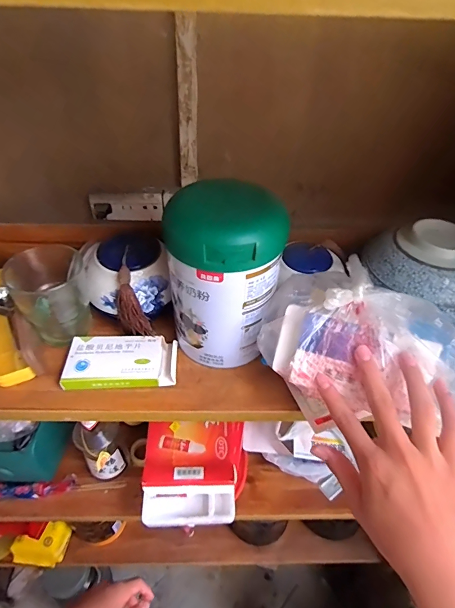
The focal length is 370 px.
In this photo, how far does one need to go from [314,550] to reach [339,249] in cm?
75.3

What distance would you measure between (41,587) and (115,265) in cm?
119.7

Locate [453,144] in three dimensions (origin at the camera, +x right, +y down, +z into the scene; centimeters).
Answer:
(34.5, -24.4, 56.8)

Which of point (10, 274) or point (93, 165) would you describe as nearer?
point (10, 274)

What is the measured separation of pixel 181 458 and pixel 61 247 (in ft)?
1.25

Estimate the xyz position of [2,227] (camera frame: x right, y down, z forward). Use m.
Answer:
(-0.315, -0.107, 0.521)

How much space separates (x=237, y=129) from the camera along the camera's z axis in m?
0.55

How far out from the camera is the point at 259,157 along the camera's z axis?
1.874 feet

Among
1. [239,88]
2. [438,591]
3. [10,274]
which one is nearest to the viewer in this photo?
[438,591]

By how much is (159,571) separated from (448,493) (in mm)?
1156

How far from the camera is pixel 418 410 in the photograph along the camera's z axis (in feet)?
1.07

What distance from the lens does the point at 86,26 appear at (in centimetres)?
50.4

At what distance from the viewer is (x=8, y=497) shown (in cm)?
64.7

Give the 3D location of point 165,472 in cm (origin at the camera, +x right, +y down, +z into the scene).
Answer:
(-9.9, 27.0, 59.5)

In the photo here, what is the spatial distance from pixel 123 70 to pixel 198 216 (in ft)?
1.05

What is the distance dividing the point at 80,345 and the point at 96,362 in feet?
0.12

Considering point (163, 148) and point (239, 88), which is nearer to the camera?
point (239, 88)

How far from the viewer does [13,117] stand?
21.98 inches

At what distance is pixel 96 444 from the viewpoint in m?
0.60

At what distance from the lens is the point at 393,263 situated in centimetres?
44.1

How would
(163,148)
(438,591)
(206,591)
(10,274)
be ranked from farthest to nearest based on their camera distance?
(206,591) → (163,148) → (10,274) → (438,591)

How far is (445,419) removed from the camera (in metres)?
0.33

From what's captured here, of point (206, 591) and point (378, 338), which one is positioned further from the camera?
point (206, 591)
